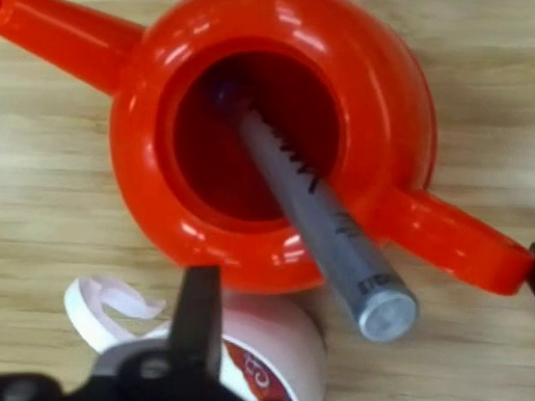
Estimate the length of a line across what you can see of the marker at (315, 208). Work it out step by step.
Physical size: about 1.3 cm
Opposite edges: (292, 225), (336, 195)
Size in the image = sqrt((336 - 292)^2 + (225 - 195)^2) = 53 px
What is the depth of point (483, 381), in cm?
30.0
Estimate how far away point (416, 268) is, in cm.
30.0
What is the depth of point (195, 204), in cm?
22.4
